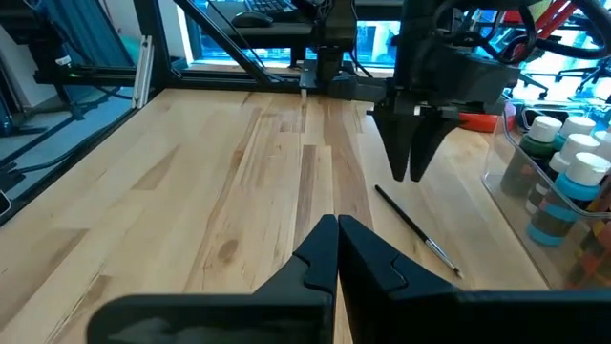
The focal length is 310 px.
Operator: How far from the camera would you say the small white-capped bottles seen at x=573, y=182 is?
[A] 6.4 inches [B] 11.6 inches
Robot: B
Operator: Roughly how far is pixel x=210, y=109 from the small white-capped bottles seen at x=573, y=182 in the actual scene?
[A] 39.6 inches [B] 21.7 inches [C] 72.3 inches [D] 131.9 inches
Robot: B
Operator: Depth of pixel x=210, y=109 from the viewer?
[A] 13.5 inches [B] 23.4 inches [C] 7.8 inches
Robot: B
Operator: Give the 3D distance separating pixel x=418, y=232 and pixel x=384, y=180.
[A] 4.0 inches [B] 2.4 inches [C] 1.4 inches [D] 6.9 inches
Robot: A
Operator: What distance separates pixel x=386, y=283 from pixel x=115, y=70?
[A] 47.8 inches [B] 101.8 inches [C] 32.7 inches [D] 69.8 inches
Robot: C
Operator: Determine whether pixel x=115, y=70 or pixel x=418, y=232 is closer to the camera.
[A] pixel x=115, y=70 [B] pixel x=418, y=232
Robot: B
